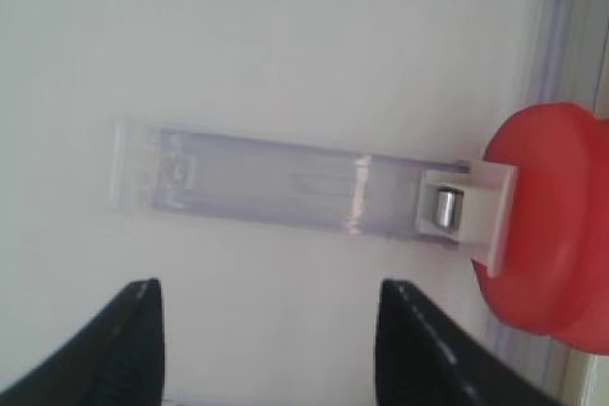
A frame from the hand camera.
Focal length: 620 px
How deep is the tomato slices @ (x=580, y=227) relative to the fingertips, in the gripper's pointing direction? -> 61 millimeters.
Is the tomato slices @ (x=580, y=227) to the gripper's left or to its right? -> Right.
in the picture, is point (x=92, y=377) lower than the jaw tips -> Yes.
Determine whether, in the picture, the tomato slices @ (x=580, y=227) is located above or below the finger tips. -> Above.
